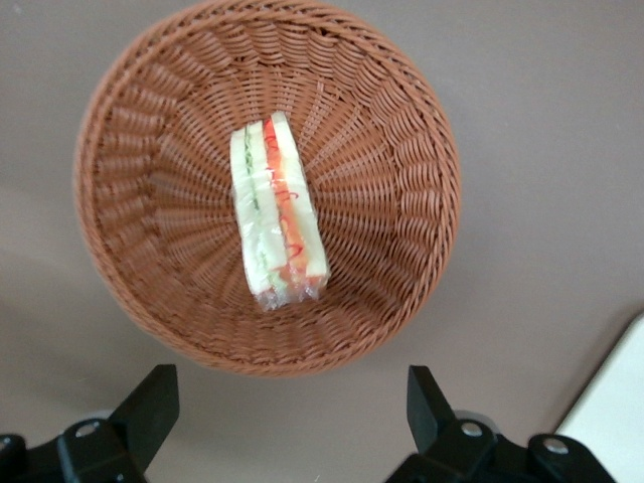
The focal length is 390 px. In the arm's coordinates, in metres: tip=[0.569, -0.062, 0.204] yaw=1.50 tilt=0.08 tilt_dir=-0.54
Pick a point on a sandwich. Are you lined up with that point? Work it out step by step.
Sandwich: at (274, 216)
Where the gripper would land: (310, 293)
Error right in the image ≈ -0.023 m
Error up in the image ≈ 0.048 m
Image right, in the arm's axes = (cos(yaw), sin(yaw)) = (cos(1.50), sin(1.50)) = (0.071, 0.997)
Image up, in the arm's axes = (-sin(yaw), cos(yaw)) = (-0.997, 0.071)
Move = error right · image right + error up · image up = -0.023 · (0.071, 0.997) + 0.048 · (-0.997, 0.071) = (-0.049, -0.020) m
Target = tip + move = (0.569, -0.062) + (-0.049, -0.020) = (0.520, -0.082) m
Length of the move = √((-0.049)² + (-0.020)²) = 0.053 m
Lined up (within 0.02 m)? 0.053 ≥ 0.02, so no
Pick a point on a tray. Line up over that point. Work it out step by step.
Tray: at (619, 403)
Where the gripper would land: (310, 293)
Error right in the image ≈ 0.300 m
Error up in the image ≈ -0.157 m
Image right, in the arm's axes = (cos(yaw), sin(yaw)) = (cos(1.50), sin(1.50)) = (0.071, 0.997)
Image up, in the arm's axes = (-sin(yaw), cos(yaw)) = (-0.997, 0.071)
Move = error right · image right + error up · image up = 0.300 · (0.071, 0.997) + (-0.157) · (-0.997, 0.071) = (0.178, 0.288) m
Target = tip + move = (0.569, -0.062) + (0.178, 0.288) = (0.747, 0.226) m
Length of the move = √(0.178² + 0.288²) = 0.339 m
Lined up to begin with (within 0.02 m)? 0.339 ≥ 0.02, so no
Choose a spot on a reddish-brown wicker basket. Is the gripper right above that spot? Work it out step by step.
Reddish-brown wicker basket: at (391, 131)
Where the gripper would land: (310, 293)
Error right in the image ≈ 0.063 m
Error up in the image ≈ 0.106 m
Image right, in the arm's axes = (cos(yaw), sin(yaw)) = (cos(1.50), sin(1.50)) = (0.071, 0.997)
Image up, in the arm's axes = (-sin(yaw), cos(yaw)) = (-0.997, 0.071)
Move = error right · image right + error up · image up = 0.063 · (0.071, 0.997) + 0.106 · (-0.997, 0.071) = (-0.101, 0.070) m
Target = tip + move = (0.569, -0.062) + (-0.101, 0.070) = (0.468, 0.008) m
Length of the move = √((-0.101)² + 0.070²) = 0.123 m
Lined up (within 0.02 m)? 0.123 ≥ 0.02, so no
